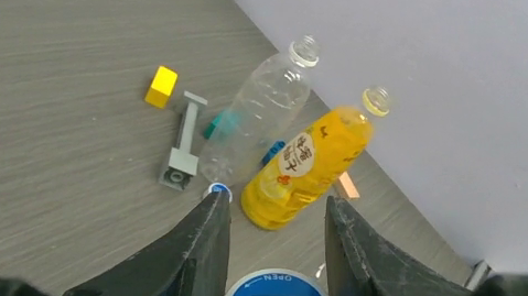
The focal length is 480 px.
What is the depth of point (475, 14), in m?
0.69
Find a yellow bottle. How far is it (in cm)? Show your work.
Pixel: (308, 165)
Opposite edges: (298, 135), (338, 175)
Size in the image = sqrt((338 - 298)^2 + (175 - 135)^2) = 57 px
Real size ≈ 6.0 cm
Distance from the camera = focal length * real size / size in the image = 480 * 6.0 / 57 = 50.5 cm
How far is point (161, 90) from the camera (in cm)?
58.8
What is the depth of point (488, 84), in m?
0.70
